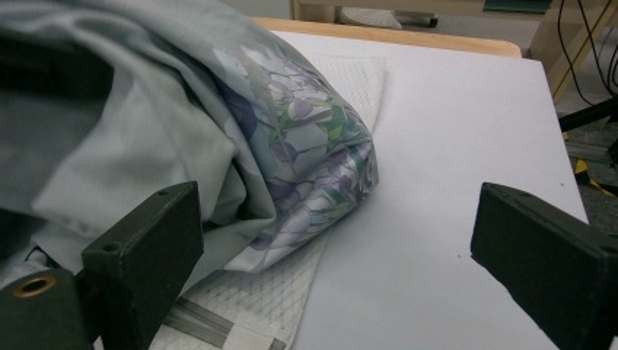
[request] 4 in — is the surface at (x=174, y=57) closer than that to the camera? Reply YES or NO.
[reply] NO
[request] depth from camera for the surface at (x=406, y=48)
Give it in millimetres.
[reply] 392
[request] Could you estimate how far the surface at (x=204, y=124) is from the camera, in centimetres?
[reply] 15.2
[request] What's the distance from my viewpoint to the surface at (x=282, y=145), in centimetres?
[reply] 17.0
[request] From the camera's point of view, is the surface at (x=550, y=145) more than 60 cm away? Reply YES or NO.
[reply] NO
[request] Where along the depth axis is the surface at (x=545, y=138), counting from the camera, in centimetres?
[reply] 26.3
